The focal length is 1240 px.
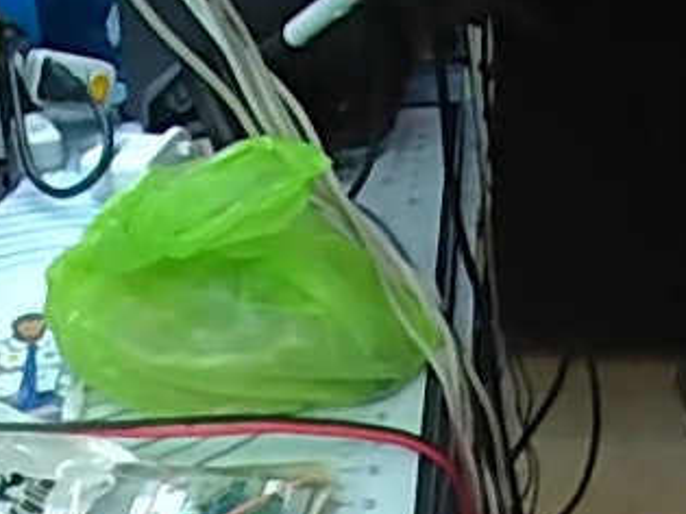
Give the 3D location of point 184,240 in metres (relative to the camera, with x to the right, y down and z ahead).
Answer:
(-0.061, -0.006, 0.476)

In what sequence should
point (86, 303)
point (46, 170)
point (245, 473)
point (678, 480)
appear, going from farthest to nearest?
point (678, 480) → point (46, 170) → point (86, 303) → point (245, 473)

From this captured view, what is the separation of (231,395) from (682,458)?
1.350 m

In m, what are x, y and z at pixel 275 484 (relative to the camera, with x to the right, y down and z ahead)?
(-0.025, 0.084, 0.454)

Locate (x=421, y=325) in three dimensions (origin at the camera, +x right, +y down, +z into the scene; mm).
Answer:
(34, 30, 545)

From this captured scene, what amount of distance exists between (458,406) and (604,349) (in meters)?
1.696

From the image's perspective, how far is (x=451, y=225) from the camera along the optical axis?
2.113 ft

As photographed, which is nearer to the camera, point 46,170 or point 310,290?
point 310,290

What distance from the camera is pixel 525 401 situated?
0.954 metres

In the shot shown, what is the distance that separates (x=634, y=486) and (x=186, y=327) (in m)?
1.303

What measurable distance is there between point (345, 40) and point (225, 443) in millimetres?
349

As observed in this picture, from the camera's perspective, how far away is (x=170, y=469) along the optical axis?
1.542 ft

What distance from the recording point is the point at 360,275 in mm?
525

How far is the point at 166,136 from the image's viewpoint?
0.715 m

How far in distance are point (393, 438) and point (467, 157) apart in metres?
0.377

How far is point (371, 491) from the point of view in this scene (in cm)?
47.8

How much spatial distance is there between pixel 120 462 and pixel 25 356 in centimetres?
11.6

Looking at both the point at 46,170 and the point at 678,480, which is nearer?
the point at 46,170

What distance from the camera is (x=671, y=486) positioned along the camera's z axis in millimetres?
1693

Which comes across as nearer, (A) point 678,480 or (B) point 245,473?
(B) point 245,473

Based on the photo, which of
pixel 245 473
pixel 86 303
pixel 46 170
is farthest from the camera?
pixel 46 170

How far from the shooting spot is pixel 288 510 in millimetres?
443

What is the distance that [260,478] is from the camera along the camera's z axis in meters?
0.459
